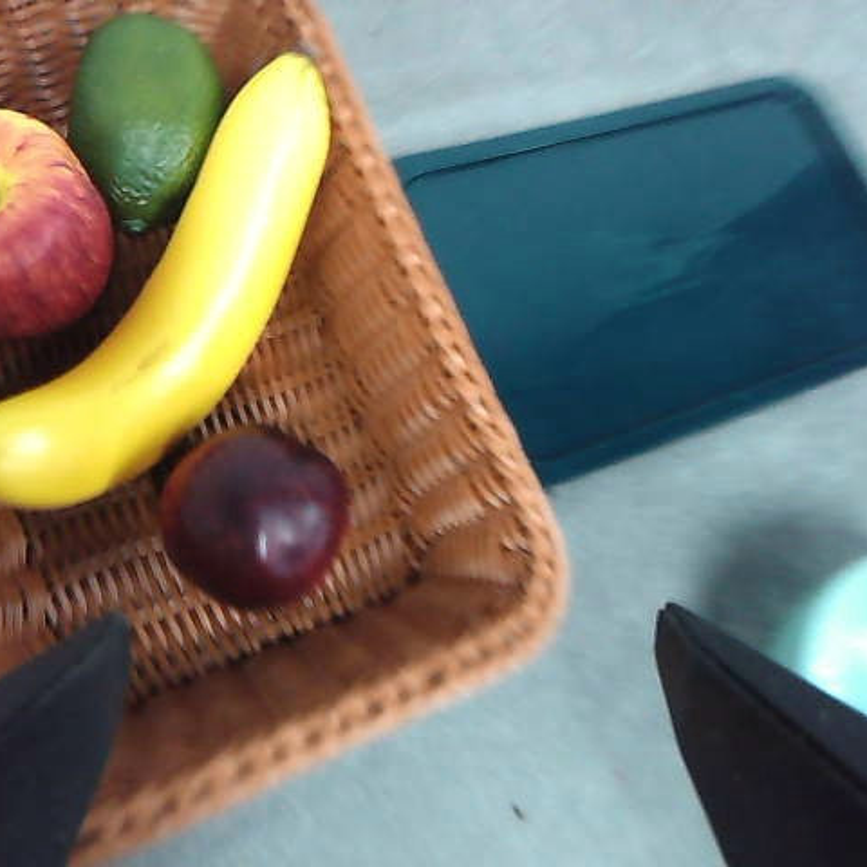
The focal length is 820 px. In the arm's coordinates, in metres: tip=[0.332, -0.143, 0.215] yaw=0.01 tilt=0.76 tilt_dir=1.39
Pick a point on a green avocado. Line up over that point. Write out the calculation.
Green avocado: at (145, 112)
Going straight down, the gripper lands at: (322, 697)
Offset right in the image ≈ -0.070 m
Offset up in the image ≈ 0.195 m
Image right, in the arm's axes = (cos(yaw), sin(yaw)) = (cos(0.01), sin(0.01)) = (1.000, 0.010)
Image up, in the arm's axes = (-sin(yaw), cos(yaw)) = (-0.010, 1.000)
Move = offset right * image right + offset up * image up = -0.070 * (1.000, 0.010) + 0.195 * (-0.010, 1.000) = (-0.072, 0.194) m
New position = tip + move = (0.332, -0.143) + (-0.072, 0.194) = (0.260, 0.051) m
Distance to move = sqrt((-0.072)^2 + 0.194^2) = 0.207 m
Lined up before the move (within 0.02 m)? 0.207 >= 0.02, so no
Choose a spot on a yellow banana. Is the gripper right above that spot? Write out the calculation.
Yellow banana: at (150, 326)
Going straight down, the gripper lands at: (322, 697)
Offset right in the image ≈ -0.063 m
Offset up in the image ≈ 0.121 m
Image right, in the arm's axes = (cos(yaw), sin(yaw)) = (cos(0.01), sin(0.01)) = (1.000, 0.010)
Image up, in the arm's axes = (-sin(yaw), cos(yaw)) = (-0.010, 1.000)
Move = offset right * image right + offset up * image up = -0.063 * (1.000, 0.010) + 0.121 * (-0.010, 1.000) = (-0.064, 0.120) m
New position = tip + move = (0.332, -0.143) + (-0.064, 0.120) = (0.268, -0.023) m
Distance to move = sqrt((-0.064)^2 + 0.120^2) = 0.136 m
Lined up (within 0.02 m)? 0.136 >= 0.02, so no
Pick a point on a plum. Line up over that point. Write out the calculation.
Plum: at (253, 515)
Going straight down, the gripper lands at: (322, 697)
Offset right in the image ≈ -0.023 m
Offset up in the image ≈ 0.051 m
Image right, in the arm's axes = (cos(yaw), sin(yaw)) = (cos(0.01), sin(0.01)) = (1.000, 0.010)
Image up, in the arm's axes = (-sin(yaw), cos(yaw)) = (-0.010, 1.000)
Move = offset right * image right + offset up * image up = -0.023 * (1.000, 0.010) + 0.051 * (-0.010, 1.000) = (-0.024, 0.051) m
New position = tip + move = (0.332, -0.143) + (-0.024, 0.051) = (0.308, -0.092) m
Distance to move = sqrt((-0.024)^2 + 0.051^2) = 0.056 m
Lined up before the move (within 0.02 m)? 0.056 >= 0.02, so no
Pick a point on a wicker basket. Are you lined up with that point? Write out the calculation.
Wicker basket: at (428, 454)
Going straight down, the gripper lands at: (322, 697)
Offset right in the image ≈ 0.038 m
Offset up in the image ≈ 0.087 m
Image right, in the arm's axes = (cos(yaw), sin(yaw)) = (cos(0.01), sin(0.01)) = (1.000, 0.010)
Image up, in the arm's axes = (-sin(yaw), cos(yaw)) = (-0.010, 1.000)
Move = offset right * image right + offset up * image up = 0.038 * (1.000, 0.010) + 0.087 * (-0.010, 1.000) = (0.037, 0.087) m
New position = tip + move = (0.332, -0.143) + (0.037, 0.087) = (0.369, -0.056) m
Distance to move = sqrt(0.037^2 + 0.087^2) = 0.095 m
Lined up (within 0.02 m)? 0.095 >= 0.02, so no
